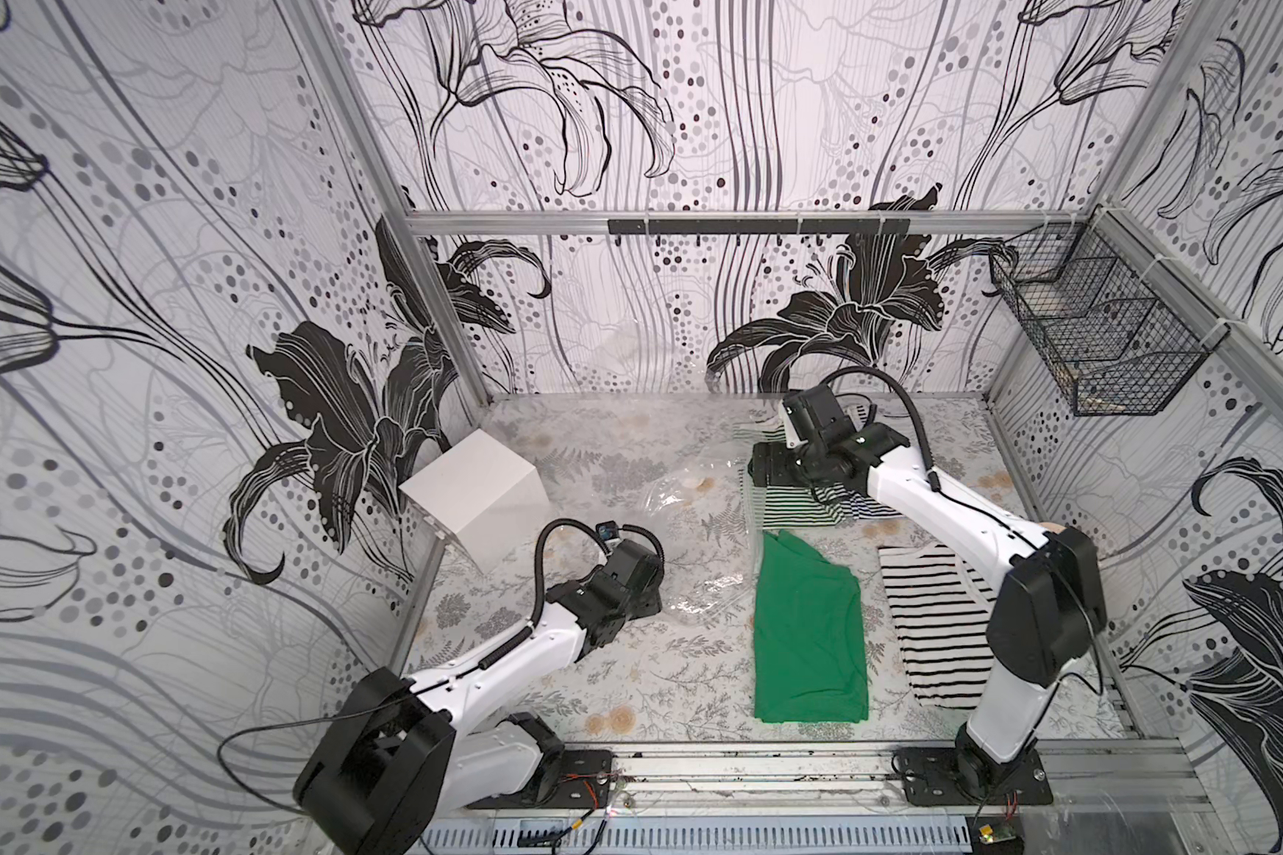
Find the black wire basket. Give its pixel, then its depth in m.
(1109, 313), 0.918 m
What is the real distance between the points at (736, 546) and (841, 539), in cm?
19.6
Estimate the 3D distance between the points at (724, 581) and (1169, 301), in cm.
78.4
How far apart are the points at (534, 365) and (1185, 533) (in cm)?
120.0
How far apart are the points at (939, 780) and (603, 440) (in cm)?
83.6
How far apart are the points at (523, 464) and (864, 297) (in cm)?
73.2
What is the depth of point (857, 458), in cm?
61.2
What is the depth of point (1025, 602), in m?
0.46
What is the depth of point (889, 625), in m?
0.90
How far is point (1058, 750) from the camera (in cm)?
78.2
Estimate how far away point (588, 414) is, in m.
1.20
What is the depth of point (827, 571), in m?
0.93
